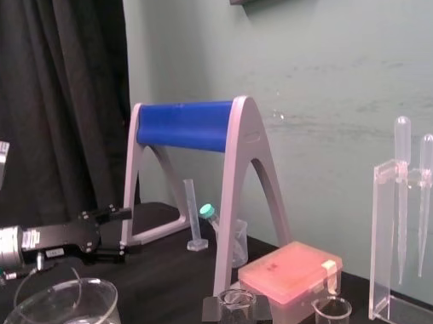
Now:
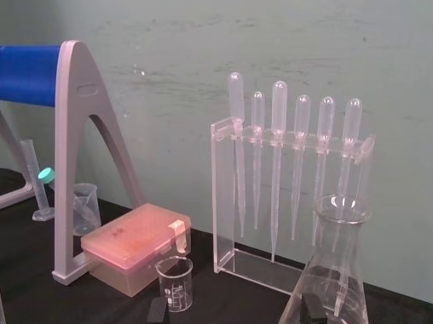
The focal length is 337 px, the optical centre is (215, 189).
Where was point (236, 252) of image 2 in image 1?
[392, 299]
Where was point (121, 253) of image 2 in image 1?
[278, 288]
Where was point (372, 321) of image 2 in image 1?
out of view
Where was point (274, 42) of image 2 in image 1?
[427, 79]
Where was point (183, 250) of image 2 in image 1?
[334, 291]
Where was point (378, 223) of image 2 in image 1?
out of view
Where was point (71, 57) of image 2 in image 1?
[242, 110]
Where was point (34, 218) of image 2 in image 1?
[188, 247]
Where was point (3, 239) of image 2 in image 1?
[166, 264]
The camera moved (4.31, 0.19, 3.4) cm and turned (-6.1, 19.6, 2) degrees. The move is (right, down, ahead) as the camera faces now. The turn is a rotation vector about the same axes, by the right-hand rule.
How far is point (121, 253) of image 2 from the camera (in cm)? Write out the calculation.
Match in image 1: (278, 288)
Lens distortion: small
Without the rotation = (278, 288) rotated by (6.1, -19.6, -2) degrees = (164, 249)
Disparity in x = 164 - 121 = 43 px
Pixels from centre = 164 - 215 = -51 px
Depth = (focal length * move right - pixels from centre * move ahead) / disparity = (337 * 4.31 - (-51) * 3.4) / 43 = (1452.47 - (-173.4)) / 43 = 1625.87 / 43 = 37.8 cm
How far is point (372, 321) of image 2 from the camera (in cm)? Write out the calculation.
Match in image 1: out of view, so can't triangulate
Depth by eye ~ 34.8 cm
